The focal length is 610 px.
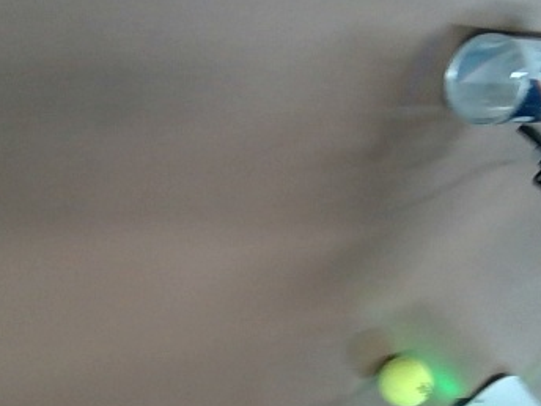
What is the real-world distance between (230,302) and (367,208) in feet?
0.55

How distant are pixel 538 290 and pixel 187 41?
2.623 feet

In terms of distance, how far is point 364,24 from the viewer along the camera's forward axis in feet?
1.62

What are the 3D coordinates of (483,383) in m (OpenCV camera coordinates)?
(0.378, 0.323, 1.110)

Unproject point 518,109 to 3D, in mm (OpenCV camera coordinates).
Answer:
(212, -79, 562)

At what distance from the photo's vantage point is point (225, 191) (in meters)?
0.50

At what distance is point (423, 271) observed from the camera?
759mm

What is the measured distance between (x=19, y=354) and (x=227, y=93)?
0.864ft

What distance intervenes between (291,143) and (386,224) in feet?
0.62

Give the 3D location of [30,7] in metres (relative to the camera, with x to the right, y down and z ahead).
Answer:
(-0.135, -0.110, 0.339)

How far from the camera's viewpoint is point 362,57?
0.51 meters

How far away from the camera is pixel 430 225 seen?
710mm

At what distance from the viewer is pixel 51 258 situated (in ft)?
1.42

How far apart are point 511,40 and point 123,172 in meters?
0.36

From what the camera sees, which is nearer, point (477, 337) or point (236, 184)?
point (236, 184)

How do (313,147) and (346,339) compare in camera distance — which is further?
(346,339)

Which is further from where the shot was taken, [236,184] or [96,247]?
[236,184]

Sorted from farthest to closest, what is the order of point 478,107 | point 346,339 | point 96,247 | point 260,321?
point 346,339, point 260,321, point 478,107, point 96,247

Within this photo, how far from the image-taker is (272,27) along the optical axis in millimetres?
444

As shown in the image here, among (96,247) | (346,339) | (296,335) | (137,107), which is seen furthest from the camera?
(346,339)

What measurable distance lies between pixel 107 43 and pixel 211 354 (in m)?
0.35

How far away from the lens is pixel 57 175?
403 millimetres

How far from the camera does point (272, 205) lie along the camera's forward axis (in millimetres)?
542
